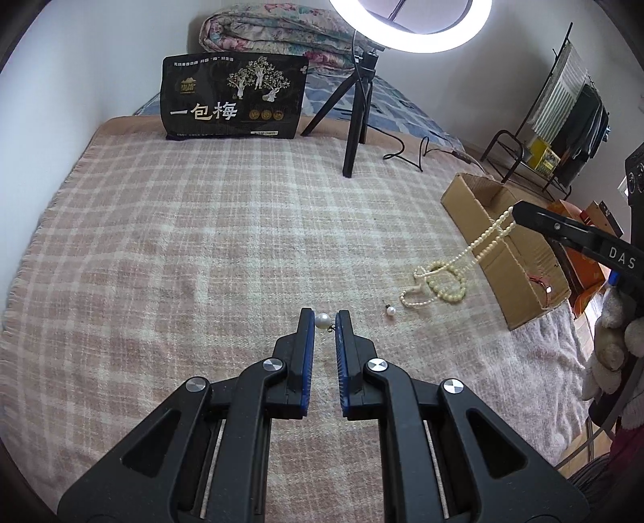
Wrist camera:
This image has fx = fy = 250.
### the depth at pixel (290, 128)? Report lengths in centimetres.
I'd estimate 37.8 cm.

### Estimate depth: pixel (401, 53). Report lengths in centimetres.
About 114.2 cm.

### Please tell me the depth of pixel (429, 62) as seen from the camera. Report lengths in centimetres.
The depth is 118.7 cm.

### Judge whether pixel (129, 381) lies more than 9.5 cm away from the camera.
yep

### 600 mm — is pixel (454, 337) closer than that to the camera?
yep

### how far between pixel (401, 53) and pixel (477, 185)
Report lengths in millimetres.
I get 1404 mm.

